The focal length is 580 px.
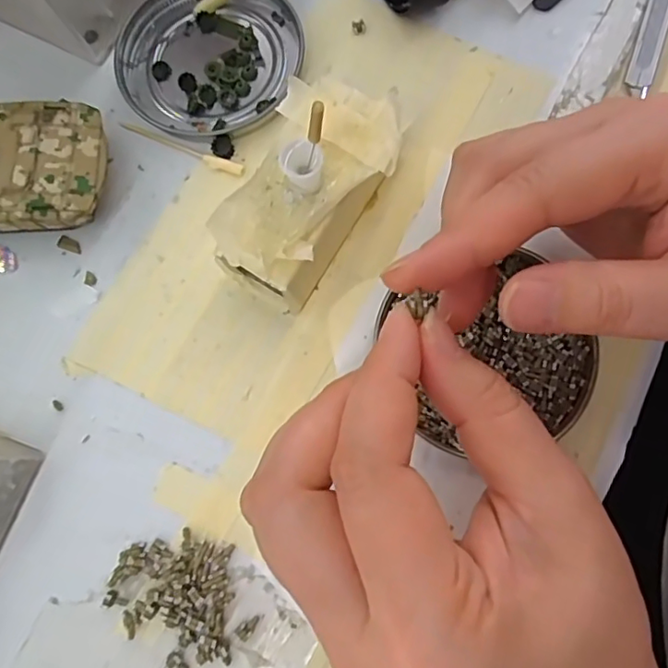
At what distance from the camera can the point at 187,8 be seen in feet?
0.848

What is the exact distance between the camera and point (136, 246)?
24.0 centimetres

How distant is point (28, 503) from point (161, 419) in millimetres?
55

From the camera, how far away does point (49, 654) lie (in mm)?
217

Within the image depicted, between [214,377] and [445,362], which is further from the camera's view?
[214,377]

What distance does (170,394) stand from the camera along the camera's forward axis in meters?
0.229

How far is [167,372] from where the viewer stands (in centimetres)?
23.0

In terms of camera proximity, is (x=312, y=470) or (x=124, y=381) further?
(x=124, y=381)

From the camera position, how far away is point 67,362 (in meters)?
0.235

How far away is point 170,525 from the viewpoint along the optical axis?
219 millimetres

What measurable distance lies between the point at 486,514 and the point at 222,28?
230mm

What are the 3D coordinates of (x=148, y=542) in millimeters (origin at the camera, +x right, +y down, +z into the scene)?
(-66, 74, 219)

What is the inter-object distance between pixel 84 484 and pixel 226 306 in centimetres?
8.3

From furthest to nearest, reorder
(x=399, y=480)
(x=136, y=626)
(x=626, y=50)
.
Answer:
(x=626, y=50) > (x=136, y=626) > (x=399, y=480)

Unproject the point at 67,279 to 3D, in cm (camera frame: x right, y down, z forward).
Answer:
(-10.7, -2.3, 24.2)

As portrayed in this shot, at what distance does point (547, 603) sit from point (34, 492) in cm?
18.3

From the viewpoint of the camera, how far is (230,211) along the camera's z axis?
197 mm

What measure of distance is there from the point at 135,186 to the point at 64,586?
0.154 m

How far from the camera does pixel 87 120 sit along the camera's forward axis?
231mm

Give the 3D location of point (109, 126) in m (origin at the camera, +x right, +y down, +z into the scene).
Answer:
(-0.097, -0.090, 0.252)

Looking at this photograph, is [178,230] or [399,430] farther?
[178,230]

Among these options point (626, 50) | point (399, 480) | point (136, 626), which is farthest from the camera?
point (626, 50)

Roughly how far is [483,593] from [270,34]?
0.235 m
